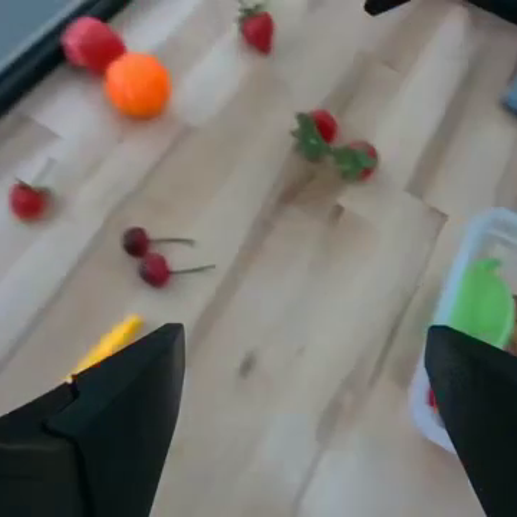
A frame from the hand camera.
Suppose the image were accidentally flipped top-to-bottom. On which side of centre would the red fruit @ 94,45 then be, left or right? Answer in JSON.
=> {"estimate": "left"}
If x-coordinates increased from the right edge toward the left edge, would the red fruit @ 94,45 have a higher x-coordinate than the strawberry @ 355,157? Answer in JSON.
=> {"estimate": "yes"}
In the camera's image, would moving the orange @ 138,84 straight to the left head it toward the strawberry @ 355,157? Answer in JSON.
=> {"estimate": "no"}
